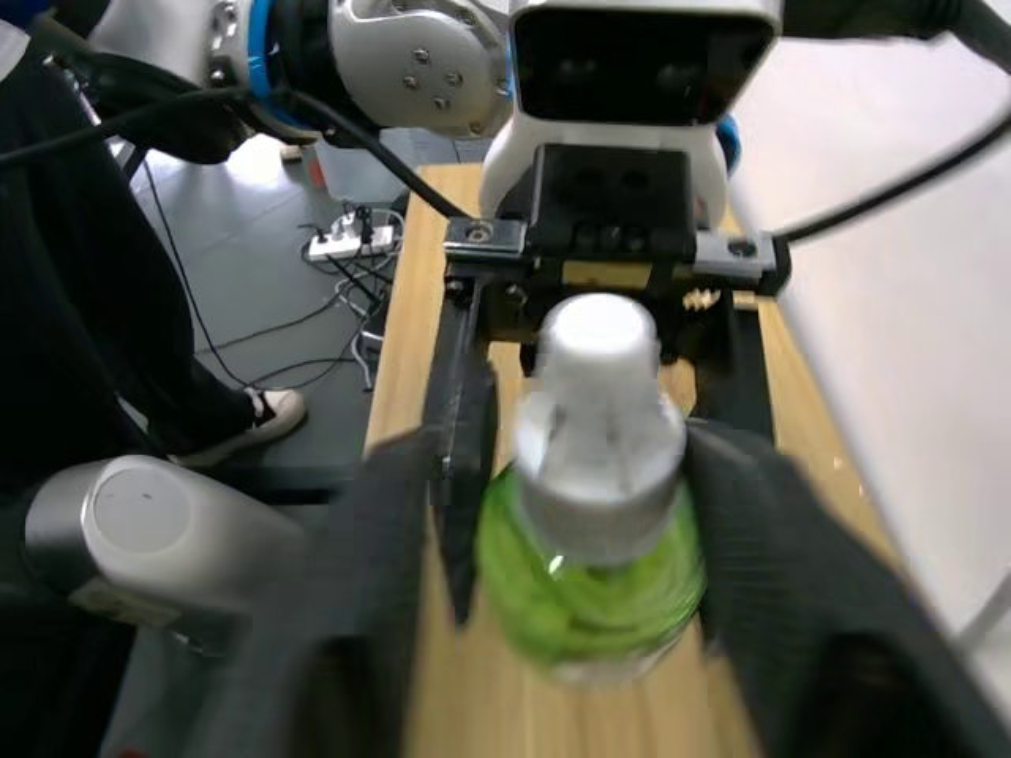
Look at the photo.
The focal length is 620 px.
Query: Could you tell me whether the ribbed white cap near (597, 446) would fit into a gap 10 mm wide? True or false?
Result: false
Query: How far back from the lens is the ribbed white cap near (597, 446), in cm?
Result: approximately 9.0 cm
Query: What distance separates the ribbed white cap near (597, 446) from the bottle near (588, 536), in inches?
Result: approximately 0.6 in
